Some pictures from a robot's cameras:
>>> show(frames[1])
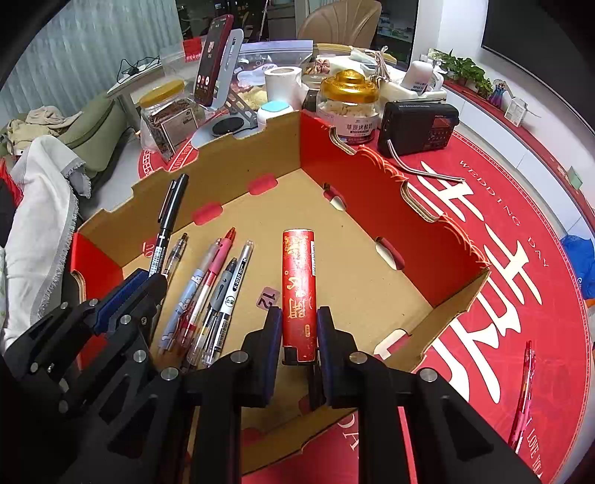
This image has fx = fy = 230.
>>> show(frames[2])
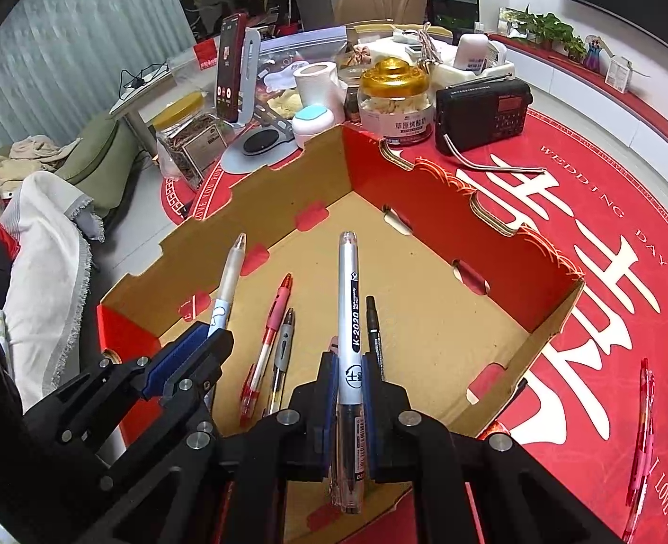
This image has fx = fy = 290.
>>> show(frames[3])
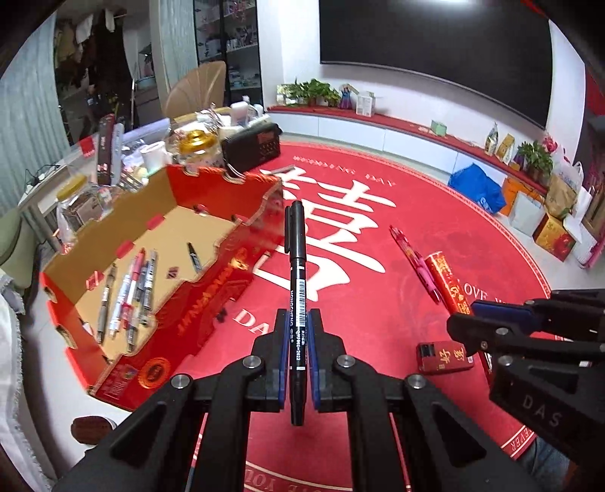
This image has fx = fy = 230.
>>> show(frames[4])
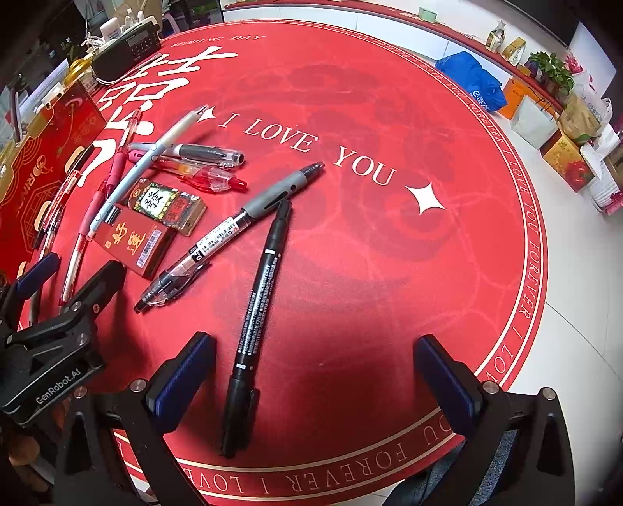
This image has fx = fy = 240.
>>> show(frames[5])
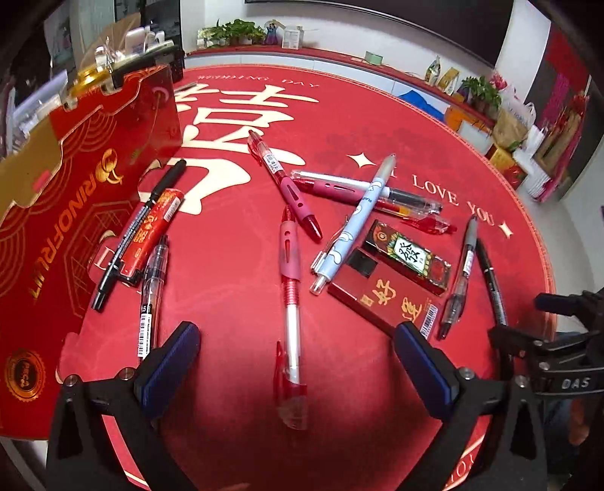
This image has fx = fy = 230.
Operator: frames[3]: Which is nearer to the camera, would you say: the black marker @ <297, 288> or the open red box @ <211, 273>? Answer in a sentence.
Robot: Comparing the black marker @ <297, 288> with the open red box @ <211, 273>, the nearer to the camera is the black marker.
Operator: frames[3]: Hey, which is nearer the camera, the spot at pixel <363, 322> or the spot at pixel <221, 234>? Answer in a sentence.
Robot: Between the spot at pixel <363, 322> and the spot at pixel <221, 234>, the lens is nearest to the spot at pixel <363, 322>.
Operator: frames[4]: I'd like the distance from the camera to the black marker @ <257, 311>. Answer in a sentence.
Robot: The black marker @ <257, 311> appears at a camera distance of 11.1 cm.
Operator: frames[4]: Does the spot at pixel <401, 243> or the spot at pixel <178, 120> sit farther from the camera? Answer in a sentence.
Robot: Of the two, the spot at pixel <401, 243> and the spot at pixel <178, 120>, the farther is the spot at pixel <178, 120>.
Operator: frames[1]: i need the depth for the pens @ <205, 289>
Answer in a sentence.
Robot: Relative to the camera, the pens @ <205, 289> sits at a depth of 20.3 cm.
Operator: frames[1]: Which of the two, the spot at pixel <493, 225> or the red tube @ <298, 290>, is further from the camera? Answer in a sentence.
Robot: Out of the spot at pixel <493, 225> and the red tube @ <298, 290>, the one further from the camera is the spot at pixel <493, 225>.
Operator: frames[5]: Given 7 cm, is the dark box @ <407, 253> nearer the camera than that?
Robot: no
